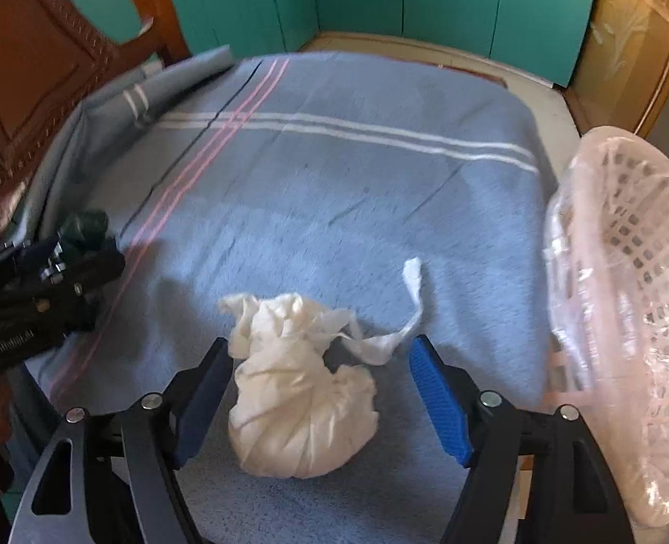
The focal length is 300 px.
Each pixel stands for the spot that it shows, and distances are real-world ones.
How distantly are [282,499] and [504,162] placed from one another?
225mm

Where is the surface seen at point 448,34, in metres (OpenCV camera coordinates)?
(0.543, -1.082, 0.960)

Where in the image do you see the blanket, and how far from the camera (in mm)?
(352, 202), 167 mm

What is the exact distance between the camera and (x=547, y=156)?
18.3 centimetres

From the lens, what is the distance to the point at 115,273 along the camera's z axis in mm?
137

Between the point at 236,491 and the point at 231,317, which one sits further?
the point at 231,317

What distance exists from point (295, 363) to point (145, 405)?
2.05 inches

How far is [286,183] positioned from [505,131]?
0.16 metres

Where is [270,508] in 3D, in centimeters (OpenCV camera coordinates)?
(-2.7, 10.5, 9.8)

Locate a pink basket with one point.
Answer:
[636,318]

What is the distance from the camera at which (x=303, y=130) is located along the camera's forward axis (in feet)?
0.66

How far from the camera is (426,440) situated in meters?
0.11

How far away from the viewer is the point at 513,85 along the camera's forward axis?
0.94 metres

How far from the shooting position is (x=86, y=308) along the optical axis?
0.13 metres

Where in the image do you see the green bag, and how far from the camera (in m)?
[87,229], 0.131 m

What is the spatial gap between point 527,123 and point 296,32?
4.177ft

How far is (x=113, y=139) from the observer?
216mm

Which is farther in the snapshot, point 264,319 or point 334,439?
point 264,319

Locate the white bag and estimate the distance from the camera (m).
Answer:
(299,395), 0.093 m

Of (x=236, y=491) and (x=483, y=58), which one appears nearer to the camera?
(x=236, y=491)

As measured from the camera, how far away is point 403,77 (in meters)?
0.21
